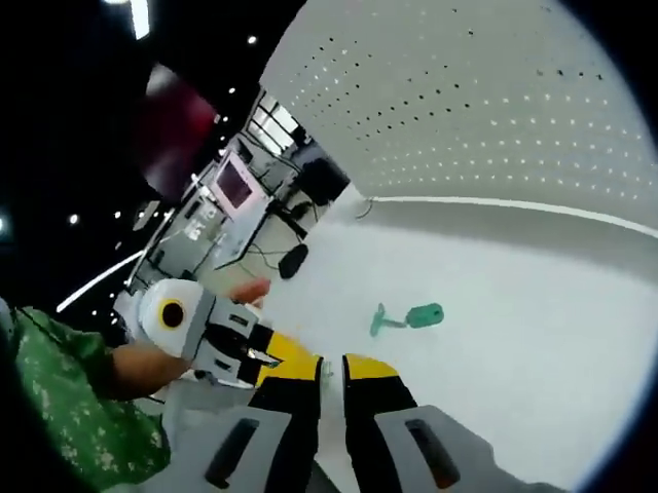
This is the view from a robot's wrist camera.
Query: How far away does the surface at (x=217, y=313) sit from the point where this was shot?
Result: 0.189 m
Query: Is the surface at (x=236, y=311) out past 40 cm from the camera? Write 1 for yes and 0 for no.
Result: 0
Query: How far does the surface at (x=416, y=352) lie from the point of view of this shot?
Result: 0.217 m
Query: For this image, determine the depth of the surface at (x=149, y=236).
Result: 4.146 m
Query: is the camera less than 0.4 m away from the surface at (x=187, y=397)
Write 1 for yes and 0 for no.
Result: 1
